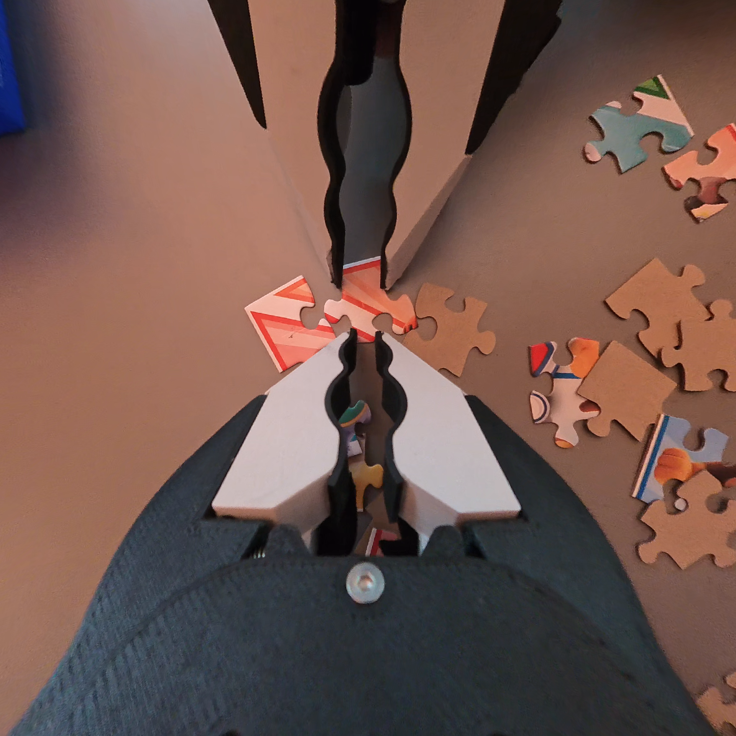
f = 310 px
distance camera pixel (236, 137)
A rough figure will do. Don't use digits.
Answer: Sixteen centimetres.
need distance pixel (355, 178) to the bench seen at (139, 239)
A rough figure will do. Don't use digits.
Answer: Eleven centimetres.
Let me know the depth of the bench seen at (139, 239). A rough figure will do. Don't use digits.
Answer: Sixteen centimetres.
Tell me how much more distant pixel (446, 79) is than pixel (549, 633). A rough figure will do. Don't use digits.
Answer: Four centimetres.
